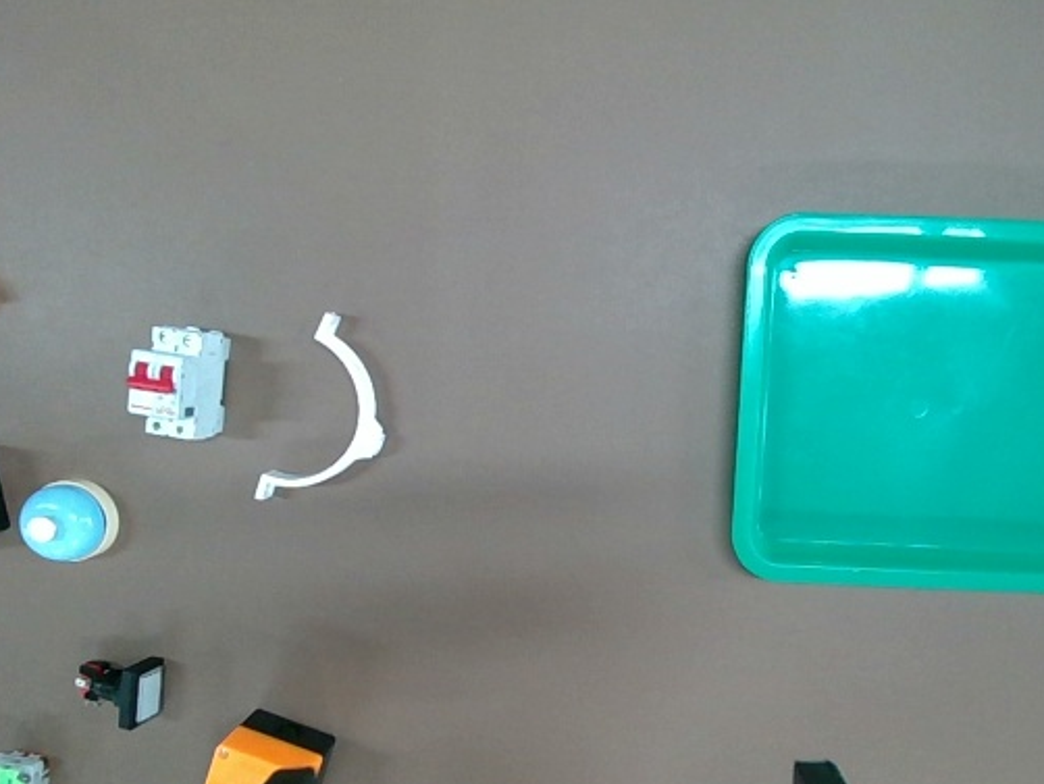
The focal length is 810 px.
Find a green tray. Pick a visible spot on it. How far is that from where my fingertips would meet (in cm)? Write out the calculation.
Where the fingertips would meet: at (557, 778), depth ≈ 16.4 cm
Green tray: at (976, 394), depth ≈ 59.5 cm
Forward = object depth - fingertip depth = 59.5 - 16.4 = 43.1 cm
Right of the fingertips ≈ 28.2 cm
Down from the fingertips ≈ -12.8 cm
Straight-line distance = √(forward² + right² + down²) = √(43.1² + 28.2² + (-12.8)²) = 53.1 cm
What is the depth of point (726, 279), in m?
0.586
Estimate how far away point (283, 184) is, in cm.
58.6
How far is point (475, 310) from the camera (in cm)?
59.7
